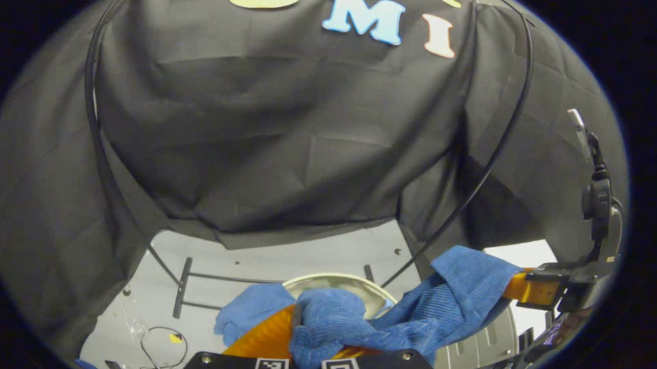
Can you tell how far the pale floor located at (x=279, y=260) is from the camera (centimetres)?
103.1 centimetres.
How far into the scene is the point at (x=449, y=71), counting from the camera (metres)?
0.757 metres.
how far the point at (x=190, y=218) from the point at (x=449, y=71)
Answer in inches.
61.6 inches.
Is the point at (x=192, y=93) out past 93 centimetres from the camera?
No.
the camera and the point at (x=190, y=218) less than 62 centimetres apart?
No.
